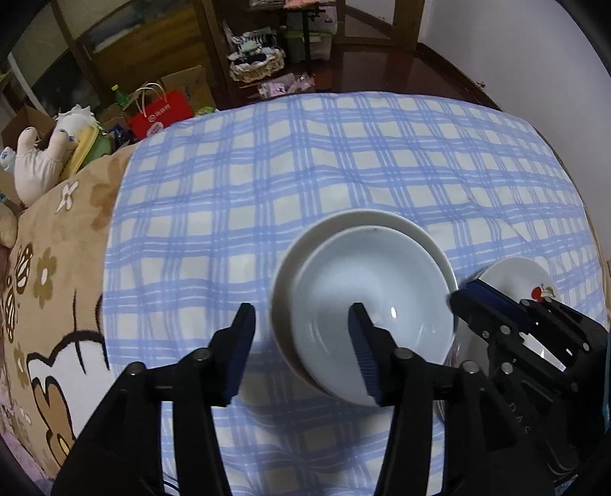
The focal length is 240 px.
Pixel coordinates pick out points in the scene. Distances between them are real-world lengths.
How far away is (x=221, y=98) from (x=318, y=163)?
1120mm

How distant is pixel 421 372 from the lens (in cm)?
6.4

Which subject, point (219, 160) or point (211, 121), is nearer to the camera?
point (219, 160)

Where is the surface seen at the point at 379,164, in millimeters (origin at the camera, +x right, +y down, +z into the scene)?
(89, -97, 248)

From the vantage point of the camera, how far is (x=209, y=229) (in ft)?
0.779

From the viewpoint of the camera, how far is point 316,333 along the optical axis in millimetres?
143

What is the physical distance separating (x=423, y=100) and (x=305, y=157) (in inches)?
9.29

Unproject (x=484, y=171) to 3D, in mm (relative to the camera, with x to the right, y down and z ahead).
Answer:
(251, -107, 240)

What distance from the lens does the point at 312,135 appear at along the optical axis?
0.264 meters

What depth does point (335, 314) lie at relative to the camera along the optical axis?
5.94 inches

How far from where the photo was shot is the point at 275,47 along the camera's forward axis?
34.65 inches

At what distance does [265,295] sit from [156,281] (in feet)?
0.374

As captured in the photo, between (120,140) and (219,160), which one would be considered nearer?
(219,160)

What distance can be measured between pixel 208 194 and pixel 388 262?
20.7 cm

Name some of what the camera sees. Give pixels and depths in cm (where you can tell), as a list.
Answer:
- red bag (160, 114): 62.8 cm
- brown flowered blanket (57, 267)
- cherry-print plate (512, 275)
- wider white bowl (382, 219): 16.5 cm
- blue checked cloth (343, 152): 25.8 cm

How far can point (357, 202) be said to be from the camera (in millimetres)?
220

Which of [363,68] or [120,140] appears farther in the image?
[363,68]

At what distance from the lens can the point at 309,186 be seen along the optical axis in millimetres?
236
